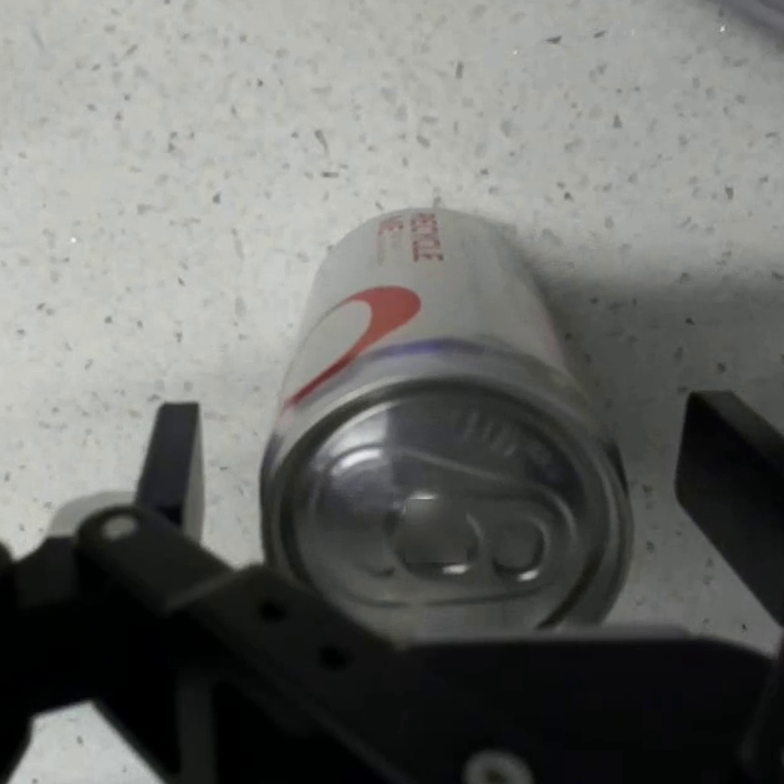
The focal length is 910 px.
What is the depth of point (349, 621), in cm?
8.8
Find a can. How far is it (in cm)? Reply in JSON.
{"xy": [448, 520], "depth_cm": 13.9}
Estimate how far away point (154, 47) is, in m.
0.22
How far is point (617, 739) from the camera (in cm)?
8.0
